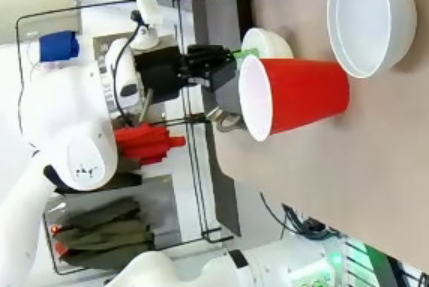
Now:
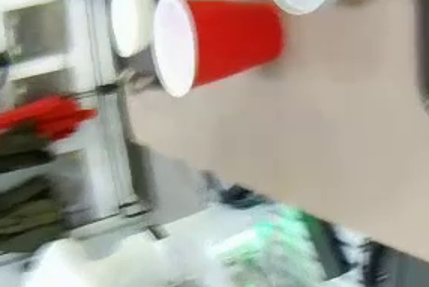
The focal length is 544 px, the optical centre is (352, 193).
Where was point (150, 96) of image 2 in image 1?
[236, 134]
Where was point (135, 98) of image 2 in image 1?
[222, 134]
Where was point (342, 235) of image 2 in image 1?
[405, 269]
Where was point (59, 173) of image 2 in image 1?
[147, 196]
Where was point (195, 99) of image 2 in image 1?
[275, 143]
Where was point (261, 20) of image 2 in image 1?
[330, 79]
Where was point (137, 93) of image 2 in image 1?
[223, 131]
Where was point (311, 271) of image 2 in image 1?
out of view
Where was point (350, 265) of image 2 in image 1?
out of view
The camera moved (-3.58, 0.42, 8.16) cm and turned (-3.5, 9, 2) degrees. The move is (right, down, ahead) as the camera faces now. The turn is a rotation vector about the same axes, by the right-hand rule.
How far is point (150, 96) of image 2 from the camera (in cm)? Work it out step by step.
In image 1: (236, 134)
Lens distortion: too large to triangulate
Estimated depth ~ 89.0 cm
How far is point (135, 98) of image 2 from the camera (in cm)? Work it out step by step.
In image 1: (222, 134)
Lens distortion: too large to triangulate
Estimated depth ~ 96.1 cm
